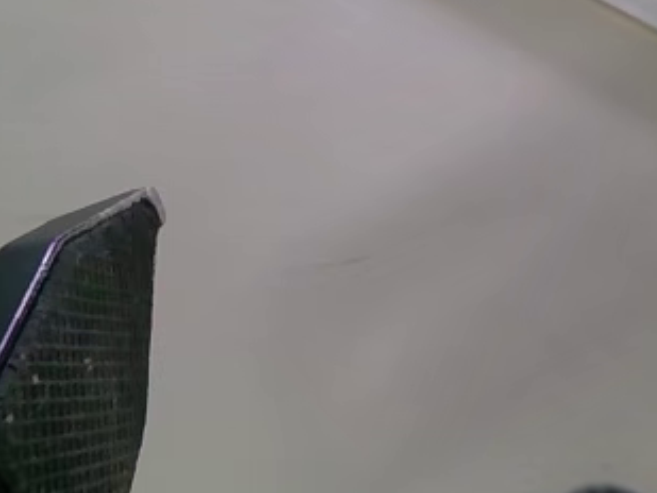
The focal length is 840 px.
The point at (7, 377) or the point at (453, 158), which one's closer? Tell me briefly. The point at (7, 377), by the look of it.
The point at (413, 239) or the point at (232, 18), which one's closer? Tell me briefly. The point at (413, 239), by the look of it.
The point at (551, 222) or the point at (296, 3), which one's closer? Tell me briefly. The point at (551, 222), by the look of it.
